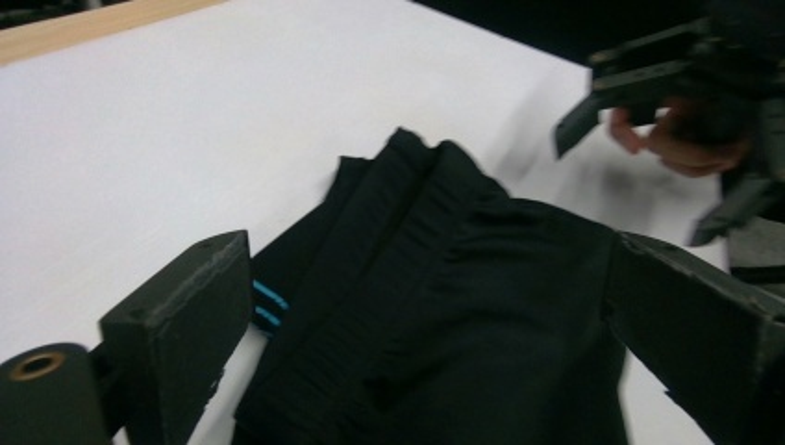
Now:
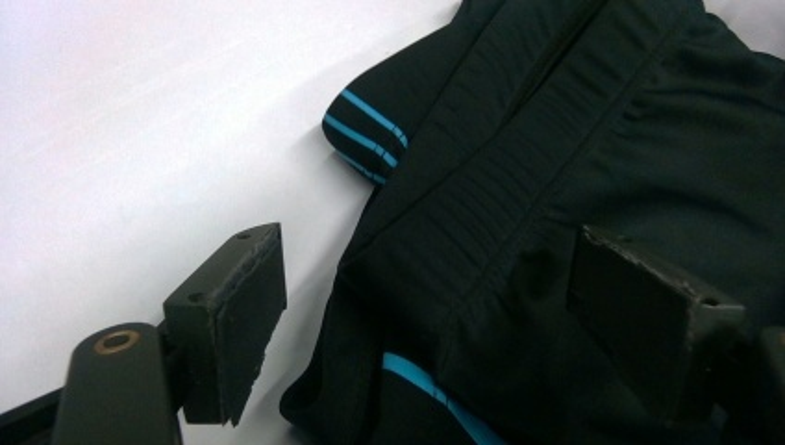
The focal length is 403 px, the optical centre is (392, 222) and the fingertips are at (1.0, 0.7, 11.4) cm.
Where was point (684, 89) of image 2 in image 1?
[484, 236]
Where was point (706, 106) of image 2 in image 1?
[499, 246]
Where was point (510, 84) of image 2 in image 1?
[362, 248]
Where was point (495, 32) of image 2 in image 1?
[350, 211]
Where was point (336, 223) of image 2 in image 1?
[236, 379]
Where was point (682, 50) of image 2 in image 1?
[477, 212]
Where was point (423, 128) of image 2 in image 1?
[297, 294]
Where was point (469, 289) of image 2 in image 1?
[324, 416]
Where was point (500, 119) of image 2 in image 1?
[355, 277]
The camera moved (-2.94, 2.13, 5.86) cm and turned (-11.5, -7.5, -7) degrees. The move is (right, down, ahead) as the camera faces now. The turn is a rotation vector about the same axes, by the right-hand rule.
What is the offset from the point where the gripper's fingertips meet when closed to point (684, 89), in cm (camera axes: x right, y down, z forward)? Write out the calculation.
In image 1: (484, 236)
Lens distortion: small
Corrected for the turn = (484, 236) rotated by (11.5, 7.5, 7) degrees = (545, 169)
Shift in x = 545 - 684 = -139 px
Pixels from centre = 545 - 392 = 153 px
Depth = (focal length · move right - pixels from centre · move ahead) / shift = (403 · (-2.94) - 153 · 5.86) / (-139) = (-1184.82 - 896.58) / (-139) = -2081.4 / (-139) = 15.0 cm
Right of the camera = (x - centre x) · depth / focal length = (684 - 392) · 15.0 / 403 = 10.9 cm
Down from the camera = (y - centre y) · depth / focal length = (89 - 222) · 15.0 / 403 = -5.0 cm
Offset = (right, down, depth) - fingertips = (10.9, -5.0, 15.0) - (1.0, 0.7, 11.4) = (9.9, -5.7, 3.6) cm
Between the fingers? no
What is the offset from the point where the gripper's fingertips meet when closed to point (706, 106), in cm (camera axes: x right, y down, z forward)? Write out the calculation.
In image 1: (499, 246)
Lens distortion: small
Corrected for the turn = (499, 246) rotated by (11.5, 7.5, 7) degrees = (560, 181)
Shift in x = 560 - 706 = -146 px
Pixels from centre = 560 - 392 = 168 px
Depth = (focal length · move right - pixels from centre · move ahead) / shift = (403 · (-2.94) - 168 · 5.86) / (-146) = (-1184.82 - 984.48) / (-146) = -2169.3 / (-146) = 14.9 cm
Right of the camera = (x - centre x) · depth / focal length = (706 - 392) · 14.9 / 403 = 11.6 cm
Down from the camera = (y - centre y) · depth / focal length = (106 - 222) · 14.9 / 403 = -4.3 cm
Offset = (right, down, depth) - fingertips = (11.6, -4.3, 14.9) - (1.0, 0.7, 11.4) = (10.6, -5.0, 3.5) cm
Between the fingers? no
